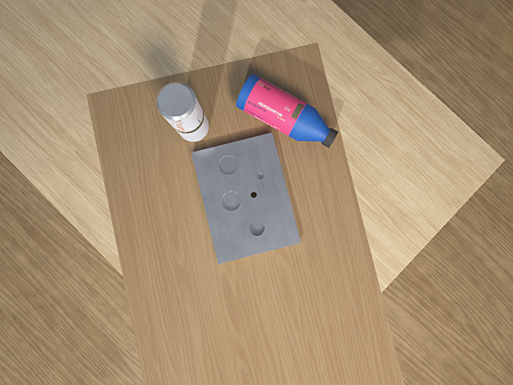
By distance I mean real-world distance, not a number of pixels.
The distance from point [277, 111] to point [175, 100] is 6.3 inches.
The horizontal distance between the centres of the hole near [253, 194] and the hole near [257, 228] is 2.2 inches.
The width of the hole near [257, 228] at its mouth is 1.0 inches.
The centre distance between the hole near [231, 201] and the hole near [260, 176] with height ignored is 2.5 inches.
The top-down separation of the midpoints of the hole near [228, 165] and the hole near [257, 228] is 4.5 inches.
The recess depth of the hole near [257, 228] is 0.3 inches.
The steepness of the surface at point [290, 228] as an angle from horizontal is 0 degrees.
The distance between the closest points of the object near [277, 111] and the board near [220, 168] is 0.3 inches.
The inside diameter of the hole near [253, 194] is 0.4 inches.
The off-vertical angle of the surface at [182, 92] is 90 degrees.
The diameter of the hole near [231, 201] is 1.3 inches.
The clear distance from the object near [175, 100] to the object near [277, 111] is 2.1 inches.
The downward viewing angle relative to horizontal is 86 degrees.
